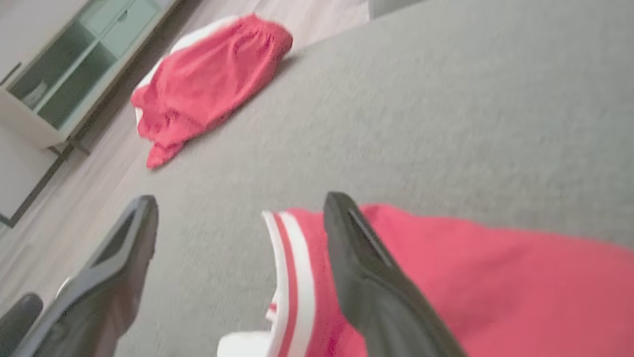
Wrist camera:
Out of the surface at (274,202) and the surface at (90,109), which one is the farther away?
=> The surface at (90,109) is the farther one.
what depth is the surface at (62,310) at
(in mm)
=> Estimated at 67 millimeters.
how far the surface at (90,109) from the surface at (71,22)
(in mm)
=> Estimated: 475 millimeters.
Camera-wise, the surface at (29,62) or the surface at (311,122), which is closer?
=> The closer one is the surface at (311,122).
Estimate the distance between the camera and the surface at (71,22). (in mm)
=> Around 1954 millimeters.
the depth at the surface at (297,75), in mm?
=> It's roughly 409 millimeters from the lens.
